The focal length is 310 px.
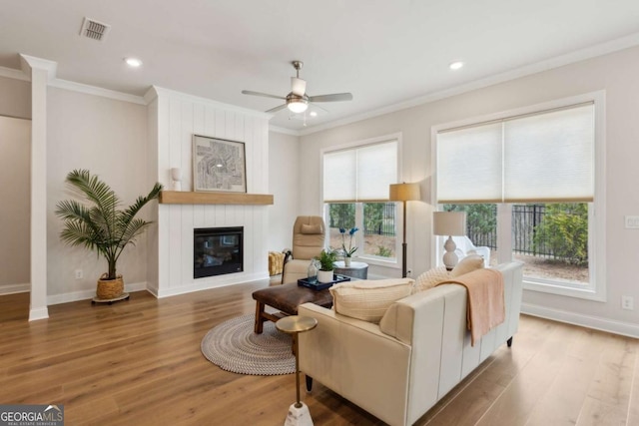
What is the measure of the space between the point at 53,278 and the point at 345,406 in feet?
13.7

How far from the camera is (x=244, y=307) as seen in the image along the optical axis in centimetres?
388

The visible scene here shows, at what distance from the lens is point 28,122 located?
15.5 ft

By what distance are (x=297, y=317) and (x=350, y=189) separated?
4138mm

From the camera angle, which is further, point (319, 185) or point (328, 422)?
point (319, 185)

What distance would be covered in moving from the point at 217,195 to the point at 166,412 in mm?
3267

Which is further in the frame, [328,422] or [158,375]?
[158,375]

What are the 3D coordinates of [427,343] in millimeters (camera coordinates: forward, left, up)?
(1607, -562, -679)

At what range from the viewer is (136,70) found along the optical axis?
3729 mm

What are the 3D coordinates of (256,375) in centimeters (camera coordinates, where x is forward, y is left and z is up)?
(233, 48, -122)

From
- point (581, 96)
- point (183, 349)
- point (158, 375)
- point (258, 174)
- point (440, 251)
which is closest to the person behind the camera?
point (158, 375)

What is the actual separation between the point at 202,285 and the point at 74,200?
2060 mm

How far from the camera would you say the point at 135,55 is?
3.36 m

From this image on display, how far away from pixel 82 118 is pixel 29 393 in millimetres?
3543

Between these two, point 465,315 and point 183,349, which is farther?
point 183,349

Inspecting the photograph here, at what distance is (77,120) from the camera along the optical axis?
4.19m

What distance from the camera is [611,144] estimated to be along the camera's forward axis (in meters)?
3.08

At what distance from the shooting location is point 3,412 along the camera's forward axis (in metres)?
1.88

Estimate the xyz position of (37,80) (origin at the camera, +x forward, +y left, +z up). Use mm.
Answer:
(3465, 3154, 1485)

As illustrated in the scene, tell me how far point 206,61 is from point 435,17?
2429 mm

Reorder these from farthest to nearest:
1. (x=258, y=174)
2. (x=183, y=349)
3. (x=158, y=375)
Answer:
1. (x=258, y=174)
2. (x=183, y=349)
3. (x=158, y=375)

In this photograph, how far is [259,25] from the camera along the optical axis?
279 centimetres

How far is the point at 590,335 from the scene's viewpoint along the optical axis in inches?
119
